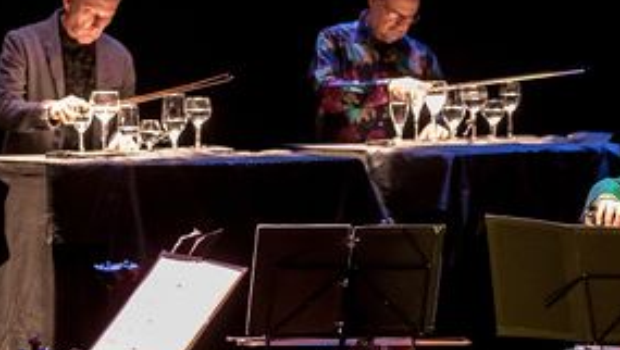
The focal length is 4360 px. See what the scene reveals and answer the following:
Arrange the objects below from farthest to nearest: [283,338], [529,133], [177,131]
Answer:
[529,133] → [177,131] → [283,338]

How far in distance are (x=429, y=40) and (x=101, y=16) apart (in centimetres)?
365

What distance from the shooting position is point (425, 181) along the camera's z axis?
14475 mm

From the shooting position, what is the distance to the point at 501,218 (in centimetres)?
1168

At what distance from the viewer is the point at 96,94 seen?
14.0 meters

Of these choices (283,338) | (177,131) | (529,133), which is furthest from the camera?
(529,133)

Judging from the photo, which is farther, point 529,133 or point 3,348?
point 529,133

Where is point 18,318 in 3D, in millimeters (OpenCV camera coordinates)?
(-924, 455, 13793)

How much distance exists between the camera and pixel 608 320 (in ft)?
37.7

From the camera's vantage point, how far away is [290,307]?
38.9 ft

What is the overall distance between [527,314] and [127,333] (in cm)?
127

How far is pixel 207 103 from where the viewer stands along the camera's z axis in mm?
14367

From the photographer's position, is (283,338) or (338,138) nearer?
(283,338)

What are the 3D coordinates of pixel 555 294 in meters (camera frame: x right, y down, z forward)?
(0.65, 0.32, 11.60)

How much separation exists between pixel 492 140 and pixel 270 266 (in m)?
3.63

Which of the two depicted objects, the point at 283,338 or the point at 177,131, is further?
the point at 177,131

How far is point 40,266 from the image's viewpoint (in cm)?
1357

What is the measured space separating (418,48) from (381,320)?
3782 mm

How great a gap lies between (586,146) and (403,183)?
0.92 metres

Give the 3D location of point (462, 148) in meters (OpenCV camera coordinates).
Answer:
(0.52, -0.09, 14.75)

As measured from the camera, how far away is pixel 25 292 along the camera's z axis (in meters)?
13.7

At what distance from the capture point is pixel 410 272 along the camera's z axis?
11998 millimetres

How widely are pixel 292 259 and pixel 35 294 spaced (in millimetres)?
1980
